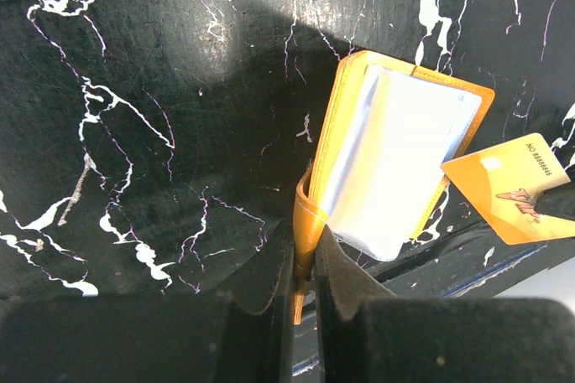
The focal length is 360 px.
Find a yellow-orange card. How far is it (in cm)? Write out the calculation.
Pixel: (503, 175)
Endpoints: (486, 220), (564, 171)
Span in the image = √((564 − 486)² + (220 − 171)²) = 92 px
Actual span ≈ 5.3 cm
Depth = focal length × actual span ÷ span in the image = 360 × 5.3 ÷ 92 = 20.7 cm
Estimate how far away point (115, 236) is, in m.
0.168
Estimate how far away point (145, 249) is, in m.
0.179
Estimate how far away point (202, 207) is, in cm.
18.0
